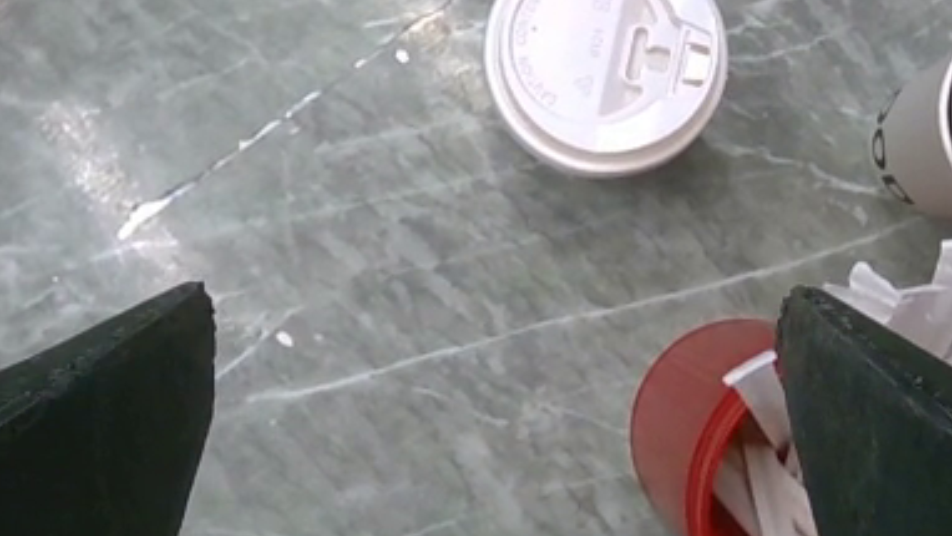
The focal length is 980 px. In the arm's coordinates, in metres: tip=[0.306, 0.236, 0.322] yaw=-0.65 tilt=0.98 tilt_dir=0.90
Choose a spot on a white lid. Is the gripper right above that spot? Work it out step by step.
White lid: at (604, 33)
Going straight down, the gripper lands at: (504, 293)
Error right in the picture: about 0.036 m
Error up in the picture: about 0.093 m
Picture right, in the arm's axes = (cos(yaw), sin(yaw)) = (cos(-0.65), sin(-0.65)) = (0.796, -0.605)
Picture up, in the arm's axes = (-sin(yaw), cos(yaw)) = (0.605, 0.796)
Move = error right * picture right + error up * picture up = 0.036 * (0.796, -0.605) + 0.093 * (0.605, 0.796) = (0.085, 0.052) m
Target = tip + move = (0.306, 0.236) + (0.085, 0.052) = (0.391, 0.288) m
Length of the move = sqrt(0.085^2 + 0.052^2) = 0.100 m
Lined up (within 0.02 m)? 0.100 >= 0.02, so no
